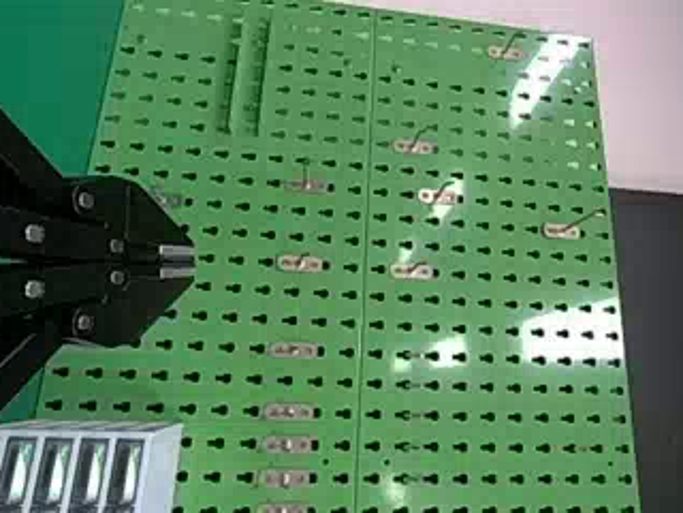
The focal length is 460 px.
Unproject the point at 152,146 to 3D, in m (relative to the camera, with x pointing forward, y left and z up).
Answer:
(0.859, 0.339, 0.198)

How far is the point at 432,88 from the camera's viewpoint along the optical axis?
940 mm

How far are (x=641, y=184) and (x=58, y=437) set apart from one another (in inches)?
47.30

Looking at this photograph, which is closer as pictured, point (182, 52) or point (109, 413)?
point (109, 413)

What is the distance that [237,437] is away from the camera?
0.740 meters

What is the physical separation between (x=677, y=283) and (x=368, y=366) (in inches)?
27.14

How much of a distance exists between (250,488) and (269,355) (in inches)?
8.00

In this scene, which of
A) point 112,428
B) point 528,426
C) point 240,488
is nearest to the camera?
point 112,428

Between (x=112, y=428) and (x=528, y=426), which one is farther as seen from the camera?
(x=528, y=426)

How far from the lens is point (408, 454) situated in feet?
2.450

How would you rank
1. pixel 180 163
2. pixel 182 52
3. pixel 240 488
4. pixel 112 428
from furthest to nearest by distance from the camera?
pixel 182 52 → pixel 180 163 → pixel 240 488 → pixel 112 428

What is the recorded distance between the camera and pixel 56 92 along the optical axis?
740 mm

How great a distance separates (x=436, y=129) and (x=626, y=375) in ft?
2.019

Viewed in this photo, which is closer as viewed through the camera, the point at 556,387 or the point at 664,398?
the point at 556,387

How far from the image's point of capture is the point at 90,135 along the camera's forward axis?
0.842 meters

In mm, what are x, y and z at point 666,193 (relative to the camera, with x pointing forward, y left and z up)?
(961, -721, 139)

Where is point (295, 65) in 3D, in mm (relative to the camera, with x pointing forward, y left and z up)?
(921, 88, 378)

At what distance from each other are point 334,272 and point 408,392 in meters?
0.242

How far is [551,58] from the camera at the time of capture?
97.5 cm

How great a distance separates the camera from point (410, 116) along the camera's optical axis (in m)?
0.910

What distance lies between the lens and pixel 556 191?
0.889m

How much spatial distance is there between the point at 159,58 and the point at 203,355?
1.875 feet

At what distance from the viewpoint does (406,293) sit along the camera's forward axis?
81.6cm
